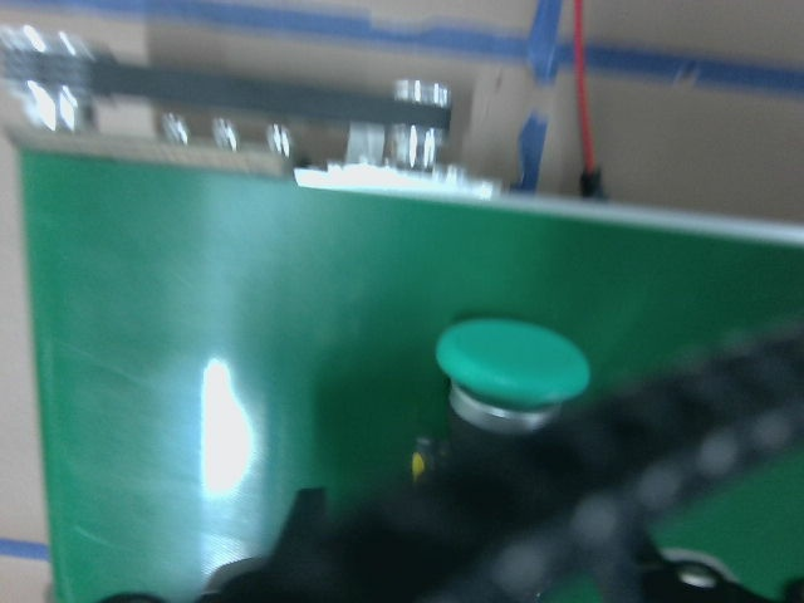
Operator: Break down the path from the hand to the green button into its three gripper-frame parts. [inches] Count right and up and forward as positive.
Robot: (0.7, 1.6, 0.1)
